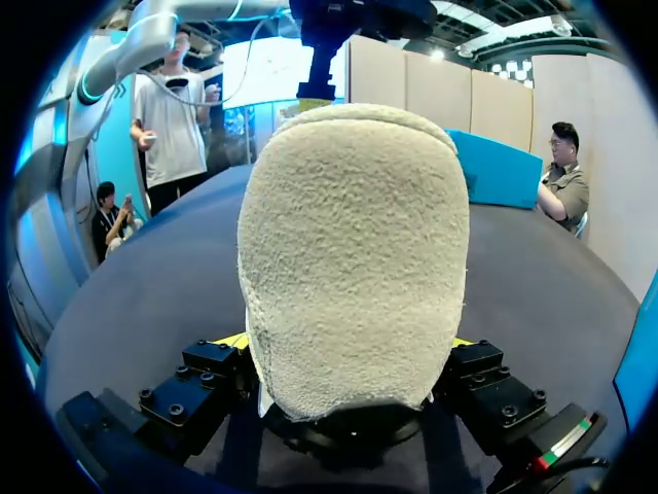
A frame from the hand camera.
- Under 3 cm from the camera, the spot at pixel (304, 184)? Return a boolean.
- false
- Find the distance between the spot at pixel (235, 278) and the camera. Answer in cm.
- 18.4 cm from the camera.
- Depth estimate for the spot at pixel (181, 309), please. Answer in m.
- 0.145 m, roughly.
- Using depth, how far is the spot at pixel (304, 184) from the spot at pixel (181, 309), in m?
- Just about 0.175 m.
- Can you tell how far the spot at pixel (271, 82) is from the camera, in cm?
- Roughly 131.0 cm from the viewpoint.
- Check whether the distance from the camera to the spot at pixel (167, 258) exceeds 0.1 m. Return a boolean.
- true
